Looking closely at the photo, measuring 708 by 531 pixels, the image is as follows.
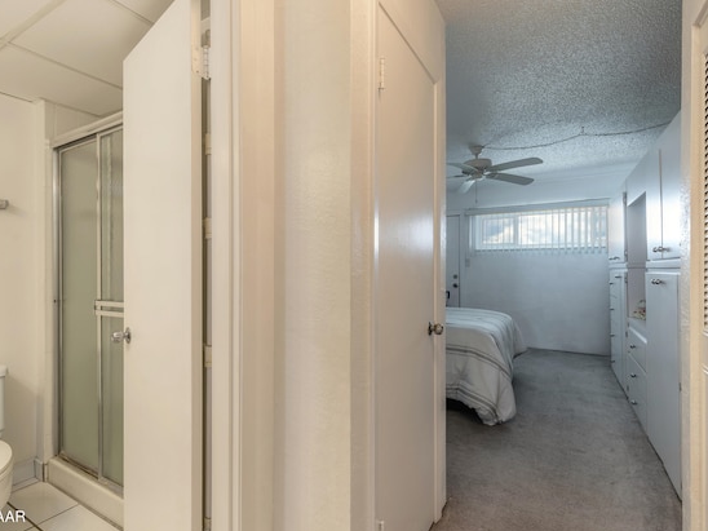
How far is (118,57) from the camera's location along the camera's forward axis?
69.8 inches

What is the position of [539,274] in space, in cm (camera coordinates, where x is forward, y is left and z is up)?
(563, -269, -13)

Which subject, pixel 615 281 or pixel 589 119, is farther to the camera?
pixel 615 281

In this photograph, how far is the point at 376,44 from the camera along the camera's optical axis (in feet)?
3.86

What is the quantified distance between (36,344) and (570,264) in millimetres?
5930

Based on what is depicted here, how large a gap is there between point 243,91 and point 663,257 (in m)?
2.55

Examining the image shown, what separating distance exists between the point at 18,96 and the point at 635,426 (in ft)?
15.0

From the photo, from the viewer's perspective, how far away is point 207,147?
1.25 metres

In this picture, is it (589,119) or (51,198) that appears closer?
(51,198)

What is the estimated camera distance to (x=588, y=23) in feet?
6.52

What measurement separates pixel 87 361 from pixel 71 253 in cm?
63

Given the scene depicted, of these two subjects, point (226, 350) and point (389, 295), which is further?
point (389, 295)

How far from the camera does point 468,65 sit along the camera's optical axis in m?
2.37

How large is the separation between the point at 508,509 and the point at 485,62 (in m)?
2.47

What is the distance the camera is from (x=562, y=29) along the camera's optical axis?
6.64ft

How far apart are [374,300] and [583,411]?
2.93 metres

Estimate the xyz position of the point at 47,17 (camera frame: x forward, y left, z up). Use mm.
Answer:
(1480, 1256, 1014)

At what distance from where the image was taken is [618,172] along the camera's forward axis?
5.03m

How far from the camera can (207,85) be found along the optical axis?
1.25m

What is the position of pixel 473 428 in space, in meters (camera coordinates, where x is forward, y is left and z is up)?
(2.84, -0.88, -1.21)

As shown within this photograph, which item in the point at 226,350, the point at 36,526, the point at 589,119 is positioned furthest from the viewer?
the point at 589,119

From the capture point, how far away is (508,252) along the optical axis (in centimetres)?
586

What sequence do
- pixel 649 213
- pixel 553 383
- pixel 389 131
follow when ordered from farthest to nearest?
pixel 553 383, pixel 649 213, pixel 389 131
